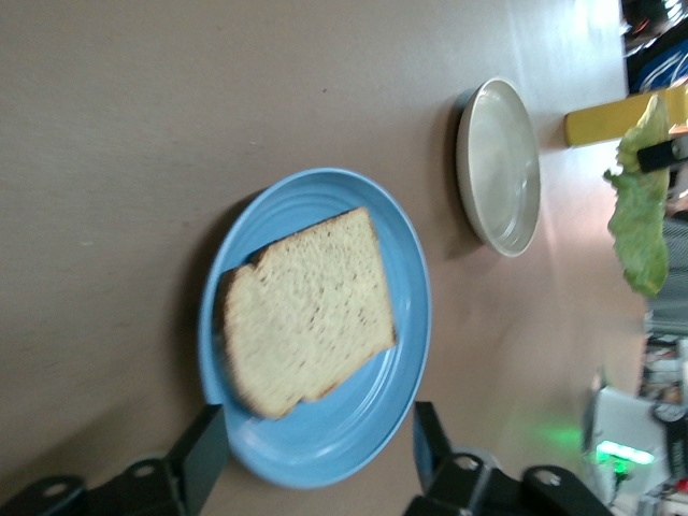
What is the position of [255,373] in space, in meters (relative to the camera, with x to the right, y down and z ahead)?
(-0.052, 0.063, 0.236)

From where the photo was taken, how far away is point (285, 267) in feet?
0.824

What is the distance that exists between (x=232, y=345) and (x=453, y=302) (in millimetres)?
270

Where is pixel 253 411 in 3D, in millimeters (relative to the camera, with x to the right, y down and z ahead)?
(-55, 86, 241)

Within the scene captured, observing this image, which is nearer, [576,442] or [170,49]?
[170,49]

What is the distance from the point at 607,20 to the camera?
102.7cm

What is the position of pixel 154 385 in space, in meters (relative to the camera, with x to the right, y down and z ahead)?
(-0.099, 0.063, 0.212)

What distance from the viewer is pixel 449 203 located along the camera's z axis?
434 millimetres

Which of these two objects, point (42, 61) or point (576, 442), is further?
point (576, 442)

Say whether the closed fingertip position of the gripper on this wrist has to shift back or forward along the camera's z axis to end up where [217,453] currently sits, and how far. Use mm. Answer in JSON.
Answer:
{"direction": "back", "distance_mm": 20}

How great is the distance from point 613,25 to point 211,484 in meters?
1.373

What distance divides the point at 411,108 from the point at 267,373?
0.275m

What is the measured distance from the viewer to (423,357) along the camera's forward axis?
1.119 feet

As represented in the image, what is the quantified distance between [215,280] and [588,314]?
830 millimetres

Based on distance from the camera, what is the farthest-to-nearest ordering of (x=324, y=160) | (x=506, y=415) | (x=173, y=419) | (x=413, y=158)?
(x=506, y=415) → (x=413, y=158) → (x=324, y=160) → (x=173, y=419)

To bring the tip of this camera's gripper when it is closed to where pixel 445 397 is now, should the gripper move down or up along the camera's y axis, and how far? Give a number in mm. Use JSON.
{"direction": "down", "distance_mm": 73}

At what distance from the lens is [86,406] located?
0.190 meters

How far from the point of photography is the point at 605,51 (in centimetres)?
99.9

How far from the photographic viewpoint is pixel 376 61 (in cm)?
35.0

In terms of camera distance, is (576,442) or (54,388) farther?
(576,442)

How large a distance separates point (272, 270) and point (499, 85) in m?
0.380

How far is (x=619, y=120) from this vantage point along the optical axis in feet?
2.283

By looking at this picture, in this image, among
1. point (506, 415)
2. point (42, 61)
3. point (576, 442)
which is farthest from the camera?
point (576, 442)

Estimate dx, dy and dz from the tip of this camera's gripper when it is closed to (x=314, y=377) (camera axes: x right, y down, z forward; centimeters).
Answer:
(-1.1, 1.1, 10.1)

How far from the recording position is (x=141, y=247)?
0.209 metres

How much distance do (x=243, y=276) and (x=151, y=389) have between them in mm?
73

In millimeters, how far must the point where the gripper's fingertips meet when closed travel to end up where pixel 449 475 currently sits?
70
